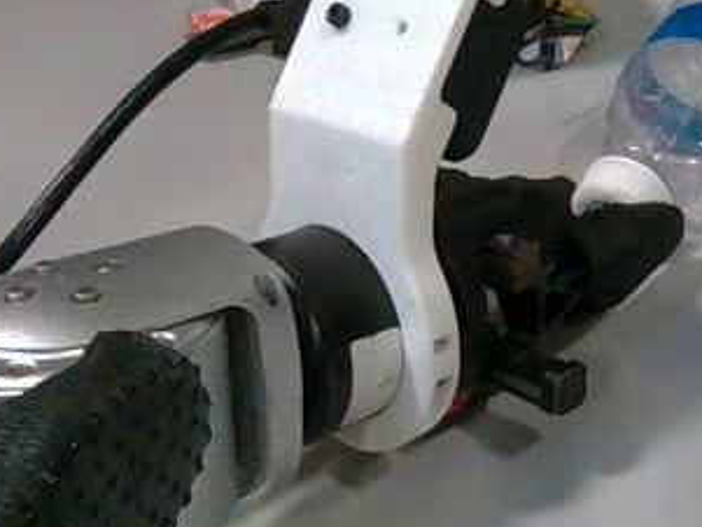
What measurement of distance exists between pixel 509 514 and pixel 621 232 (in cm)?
8.7

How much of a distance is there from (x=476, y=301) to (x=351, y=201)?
1.68 inches

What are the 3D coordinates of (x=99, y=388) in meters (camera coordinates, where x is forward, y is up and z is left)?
(0.086, -0.011, 0.022)

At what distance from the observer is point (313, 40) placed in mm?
224

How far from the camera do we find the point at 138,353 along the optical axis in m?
0.095

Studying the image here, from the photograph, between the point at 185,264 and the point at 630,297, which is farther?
the point at 630,297

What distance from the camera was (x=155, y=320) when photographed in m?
0.182

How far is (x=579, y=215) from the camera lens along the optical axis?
10.47 inches

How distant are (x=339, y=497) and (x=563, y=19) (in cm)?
28.2

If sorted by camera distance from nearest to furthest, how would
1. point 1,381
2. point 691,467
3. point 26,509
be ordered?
point 26,509 → point 1,381 → point 691,467

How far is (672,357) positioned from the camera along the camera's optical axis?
25.8cm

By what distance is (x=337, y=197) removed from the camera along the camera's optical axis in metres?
0.225

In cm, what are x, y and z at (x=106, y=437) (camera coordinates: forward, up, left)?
(8.2, -1.5, 2.0)

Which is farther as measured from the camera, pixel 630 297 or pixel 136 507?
pixel 630 297

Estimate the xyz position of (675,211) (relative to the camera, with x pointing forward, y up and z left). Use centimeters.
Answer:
(28.3, 1.6, -10.0)

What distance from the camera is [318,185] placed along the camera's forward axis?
22.8cm

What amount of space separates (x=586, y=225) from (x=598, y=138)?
0.408 feet

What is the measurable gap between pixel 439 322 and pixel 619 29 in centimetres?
29.4

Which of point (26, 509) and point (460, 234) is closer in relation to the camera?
point (26, 509)

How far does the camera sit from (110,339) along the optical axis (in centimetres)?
9.7

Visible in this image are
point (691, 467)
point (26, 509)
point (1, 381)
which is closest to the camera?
point (26, 509)

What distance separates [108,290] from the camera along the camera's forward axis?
0.624 ft

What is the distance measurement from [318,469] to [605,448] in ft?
0.253
